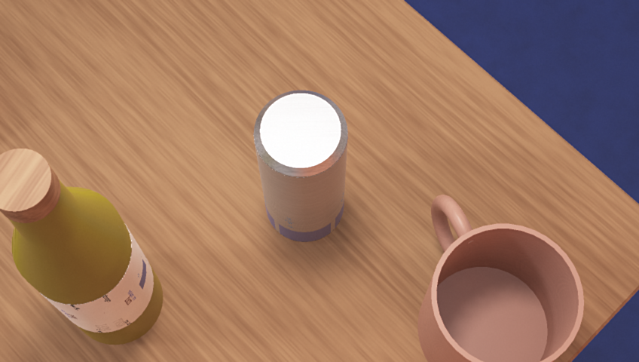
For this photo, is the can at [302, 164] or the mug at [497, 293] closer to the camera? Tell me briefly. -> It looks like the can is nearer.
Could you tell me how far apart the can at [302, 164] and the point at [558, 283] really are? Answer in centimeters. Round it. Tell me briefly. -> ~18 centimeters
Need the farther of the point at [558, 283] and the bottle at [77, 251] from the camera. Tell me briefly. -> The more distant is the point at [558, 283].
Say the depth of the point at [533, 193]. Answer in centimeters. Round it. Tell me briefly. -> Close to 69 centimeters.
